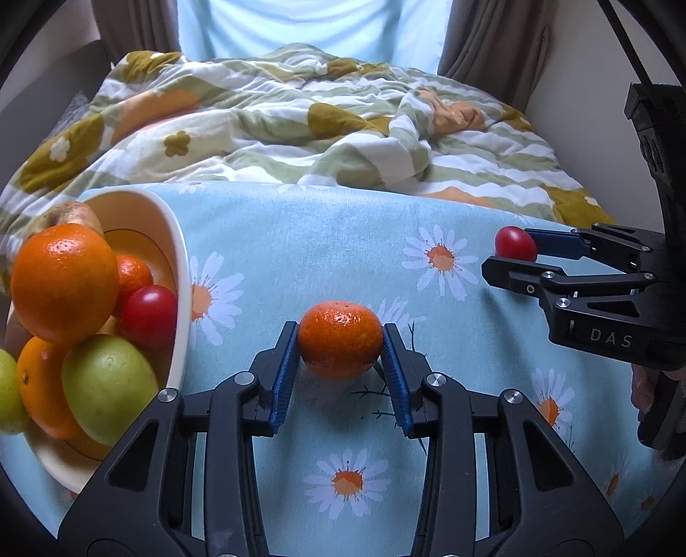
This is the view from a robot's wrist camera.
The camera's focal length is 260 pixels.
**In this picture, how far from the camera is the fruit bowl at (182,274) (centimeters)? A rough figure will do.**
10

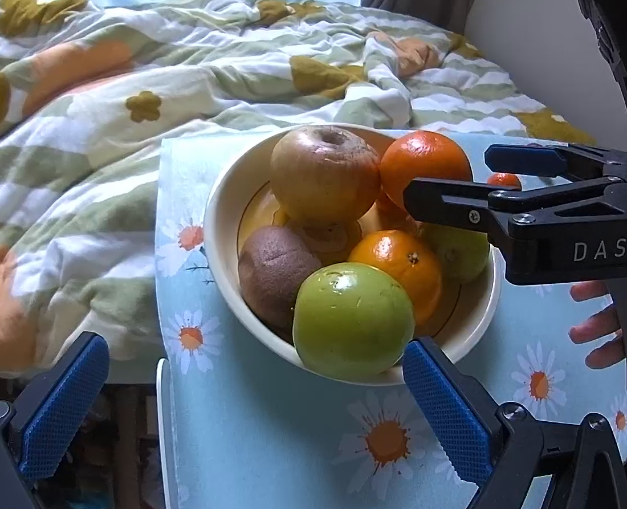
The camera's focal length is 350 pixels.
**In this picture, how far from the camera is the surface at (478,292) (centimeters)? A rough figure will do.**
22

